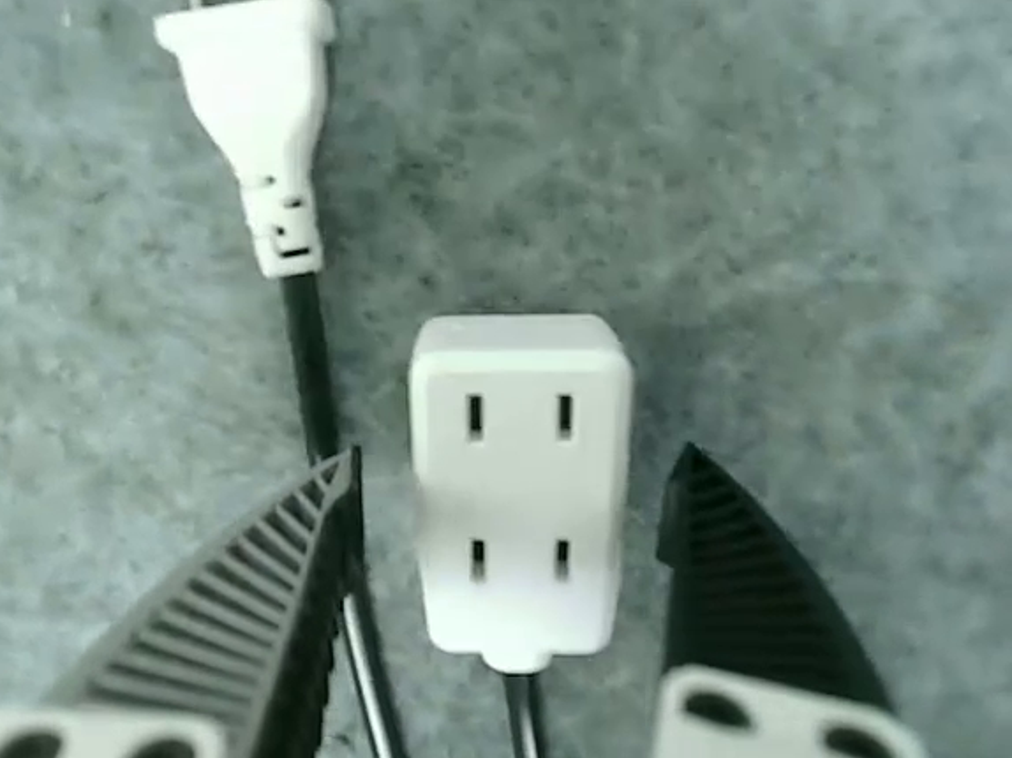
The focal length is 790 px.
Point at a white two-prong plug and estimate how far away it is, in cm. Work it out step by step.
Pixel: (249, 55)
Opposite edges: (241, 2), (284, 275)
Apparent span = √((284 - 241)² + (275 - 2)²) = 276 px
Physical span ≈ 3.9 cm
Depth = focal length · physical span / apparent span = 790 · 3.9 / 276 = 11.2 cm
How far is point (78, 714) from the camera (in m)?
0.07
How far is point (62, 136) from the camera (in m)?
0.13
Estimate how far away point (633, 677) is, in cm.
13.7
